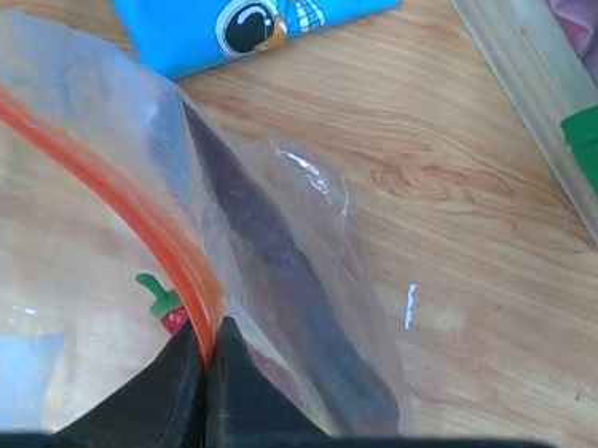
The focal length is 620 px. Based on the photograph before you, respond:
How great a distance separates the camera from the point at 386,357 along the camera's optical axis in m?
0.351

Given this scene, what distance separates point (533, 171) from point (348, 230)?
0.114 metres

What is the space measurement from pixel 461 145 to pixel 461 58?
5.2cm

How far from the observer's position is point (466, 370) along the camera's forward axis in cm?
36.2

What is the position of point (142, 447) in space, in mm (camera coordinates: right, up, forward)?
(-19, -27, 71)

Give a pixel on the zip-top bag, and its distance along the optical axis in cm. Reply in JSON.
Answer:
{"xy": [51, 287], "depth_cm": 35.2}

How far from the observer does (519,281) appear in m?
0.369

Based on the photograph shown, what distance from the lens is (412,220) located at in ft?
1.210

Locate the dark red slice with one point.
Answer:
[268, 369]

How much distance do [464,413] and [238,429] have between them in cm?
31.0

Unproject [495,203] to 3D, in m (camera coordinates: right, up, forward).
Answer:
(0.113, 0.012, 0.372)

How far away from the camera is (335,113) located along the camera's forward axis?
37.2 cm

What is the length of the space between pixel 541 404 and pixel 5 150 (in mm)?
347

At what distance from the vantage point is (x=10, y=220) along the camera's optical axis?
0.355 metres

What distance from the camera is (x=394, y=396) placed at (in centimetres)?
34.5

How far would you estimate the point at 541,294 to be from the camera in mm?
369
